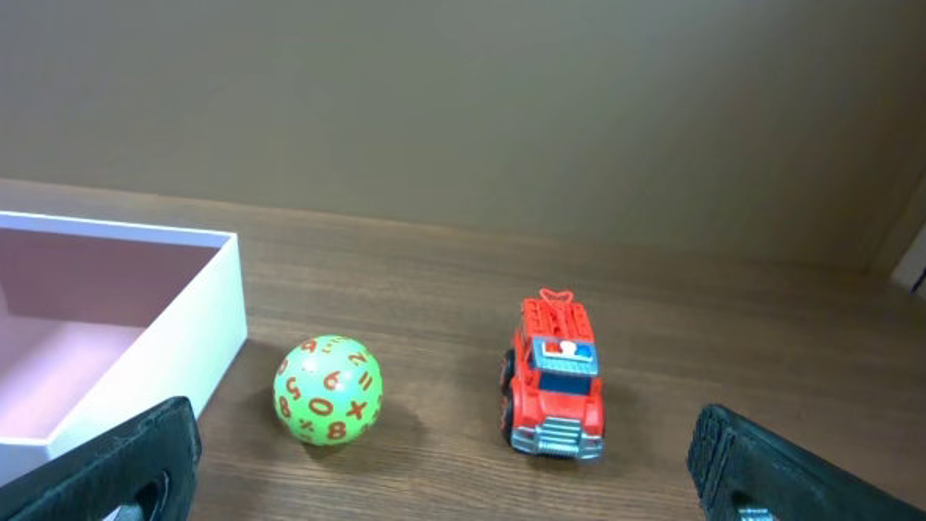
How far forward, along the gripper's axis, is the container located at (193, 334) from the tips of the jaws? 17.4 centimetres forward.
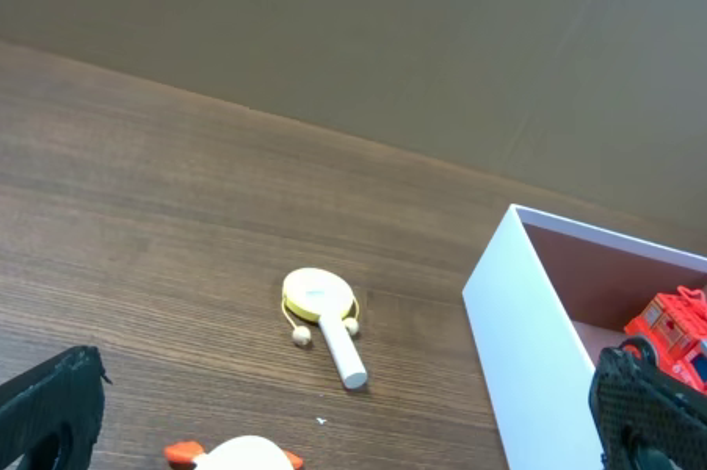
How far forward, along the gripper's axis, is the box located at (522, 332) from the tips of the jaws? 16.7 centimetres forward.
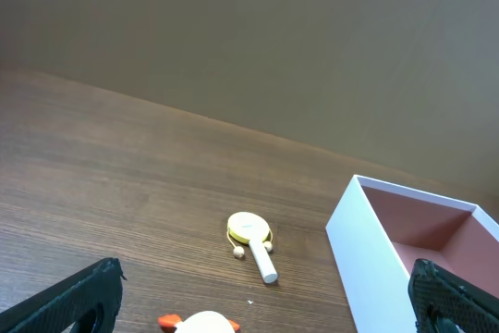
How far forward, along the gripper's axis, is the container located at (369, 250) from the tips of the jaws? 16.6 centimetres forward.
